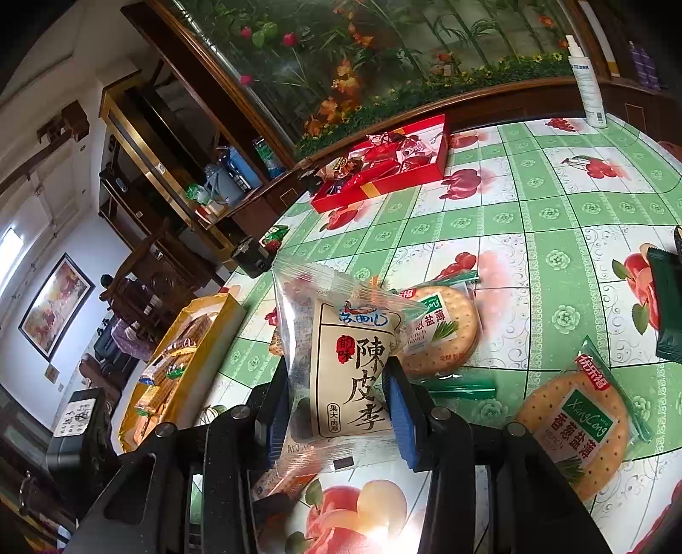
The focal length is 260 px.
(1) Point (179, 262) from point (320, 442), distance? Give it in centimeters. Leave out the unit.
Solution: 414.4
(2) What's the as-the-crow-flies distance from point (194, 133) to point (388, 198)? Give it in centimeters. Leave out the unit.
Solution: 236.2
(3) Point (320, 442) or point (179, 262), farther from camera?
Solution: point (179, 262)
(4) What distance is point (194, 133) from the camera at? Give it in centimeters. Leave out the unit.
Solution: 178.4
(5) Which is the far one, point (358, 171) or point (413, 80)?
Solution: point (413, 80)
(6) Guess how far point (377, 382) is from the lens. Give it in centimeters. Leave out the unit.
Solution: 10.7
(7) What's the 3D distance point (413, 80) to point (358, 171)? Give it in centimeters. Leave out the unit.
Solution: 86.3
